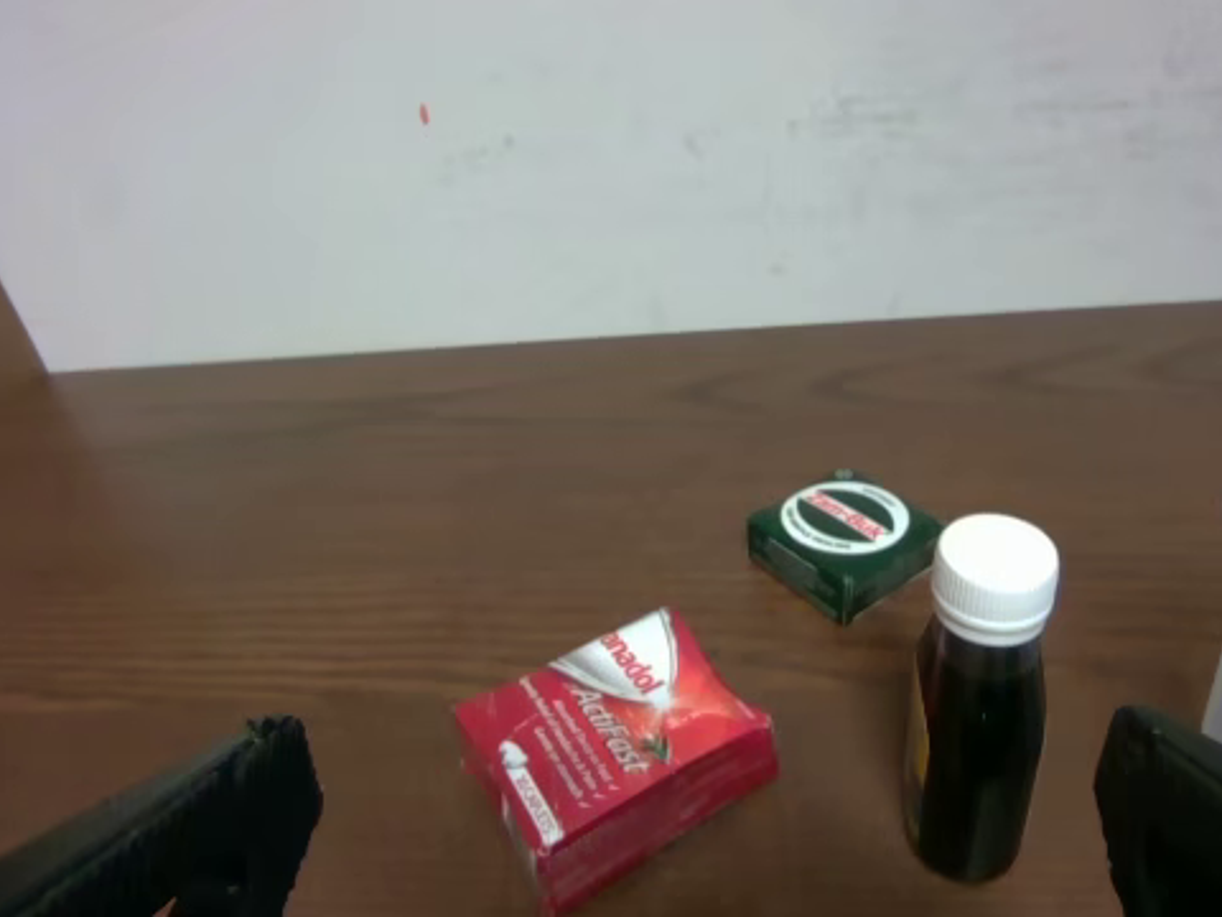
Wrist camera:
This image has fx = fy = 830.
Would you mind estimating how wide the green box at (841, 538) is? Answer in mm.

around 64 millimetres

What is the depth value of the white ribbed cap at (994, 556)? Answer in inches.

around 8.2 inches

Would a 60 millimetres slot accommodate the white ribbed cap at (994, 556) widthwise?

yes

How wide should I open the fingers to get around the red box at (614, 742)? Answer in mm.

around 80 millimetres

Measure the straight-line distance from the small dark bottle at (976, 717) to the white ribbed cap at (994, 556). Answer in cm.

around 4.5 centimetres

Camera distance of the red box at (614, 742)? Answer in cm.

around 26.3 centimetres

